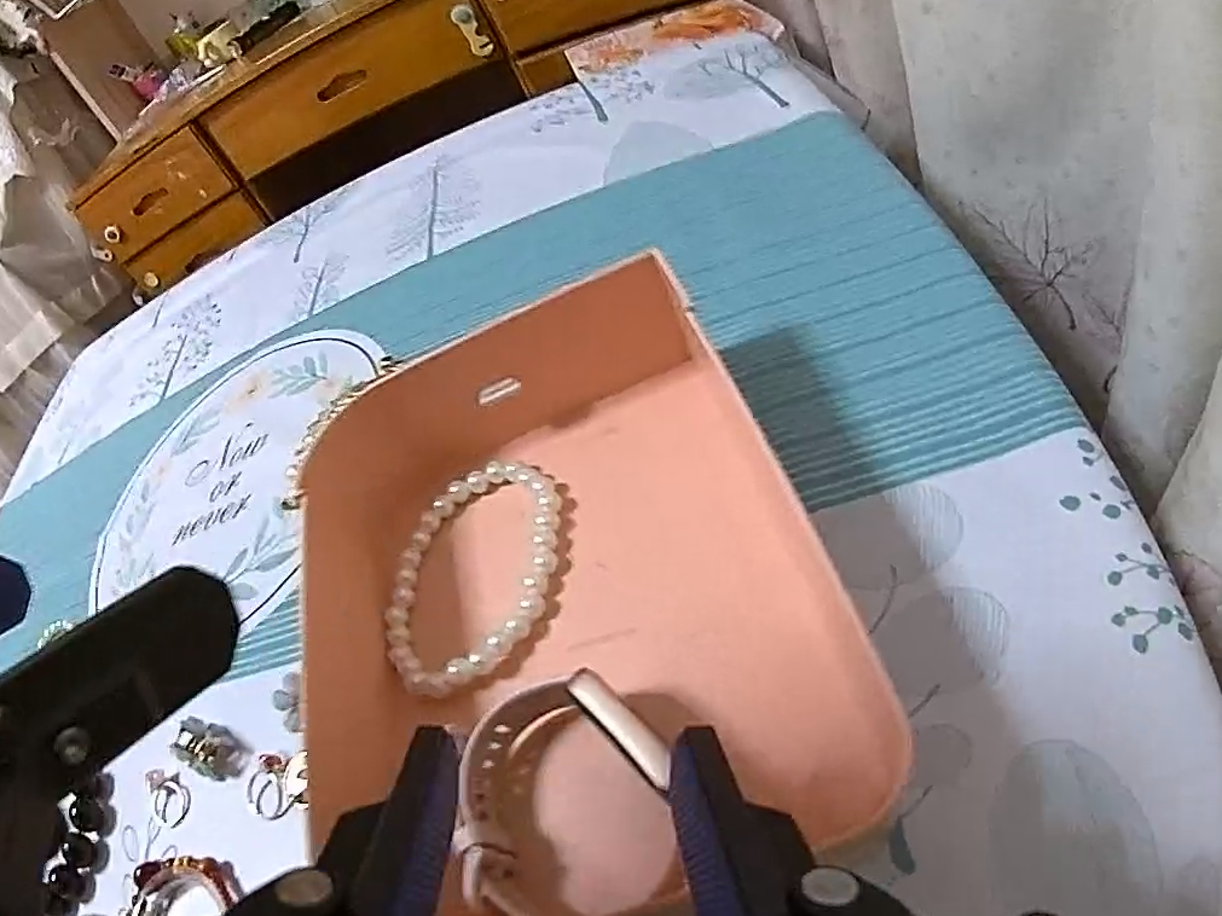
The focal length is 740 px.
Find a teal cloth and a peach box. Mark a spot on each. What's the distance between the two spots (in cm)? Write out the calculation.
Teal cloth: pixel (872, 346), depth ≈ 22.1 cm
Peach box: pixel (696, 586), depth ≈ 19.9 cm
Difference in the image plane ≈ 10.1 cm
Depth difference = 22.1 − 19.9 = 2.2 cm
Straight-line distance = √(difference in the image plane² + depth difference²) = √(10.1² + 2.2²) = 10.3 cm
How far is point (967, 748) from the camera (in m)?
0.148
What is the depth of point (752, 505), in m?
0.205
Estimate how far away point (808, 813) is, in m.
0.155
